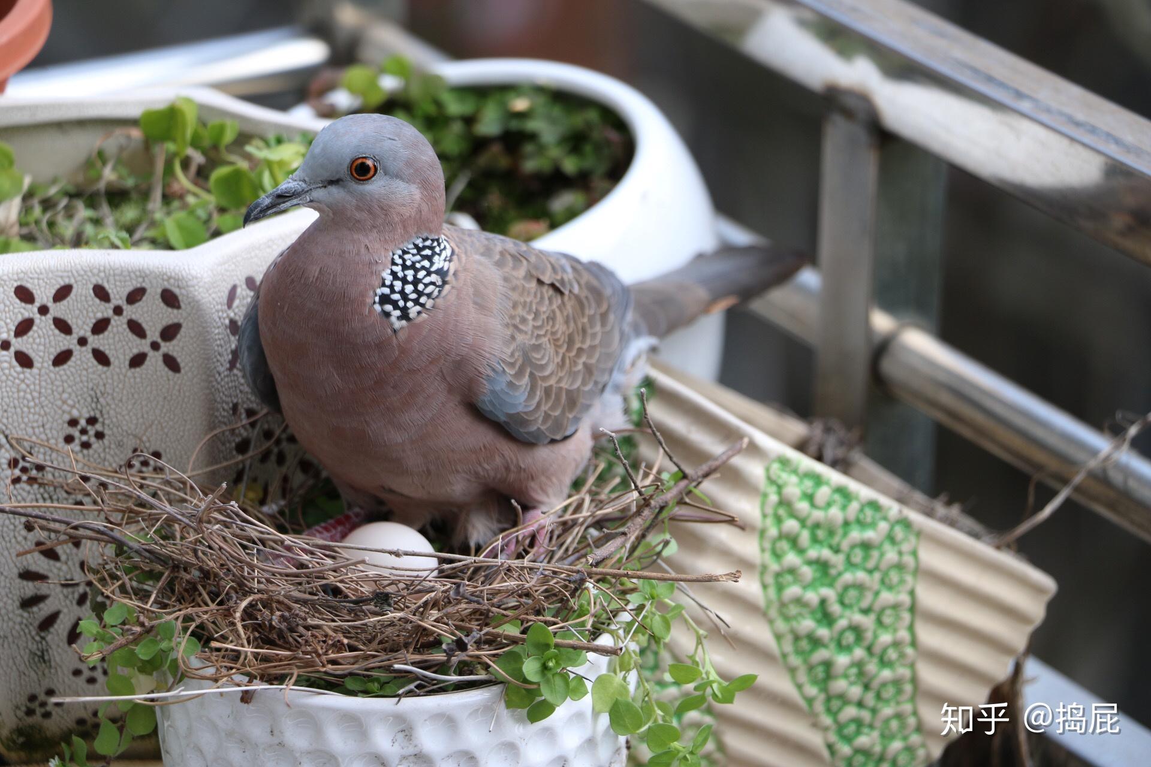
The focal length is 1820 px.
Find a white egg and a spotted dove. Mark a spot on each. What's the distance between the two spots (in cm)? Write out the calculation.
White egg: at (390, 541), depth ~ 54.8 cm
Spotted dove: at (452, 336), depth ~ 54.1 cm
Offset across the image ~ 6.5 cm
Depth offset = 54.8 - 54.1 = 0.7 cm
Straight-line distance = sqrt(offset across the image**2 + depth offset**2) = sqrt(6.5**2 + 0.7**2) = 6.5 cm
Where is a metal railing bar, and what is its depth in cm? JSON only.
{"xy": [845, 260], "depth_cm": 70.5}
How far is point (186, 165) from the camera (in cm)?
64.4
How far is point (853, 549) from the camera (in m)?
0.61
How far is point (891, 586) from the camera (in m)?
0.61
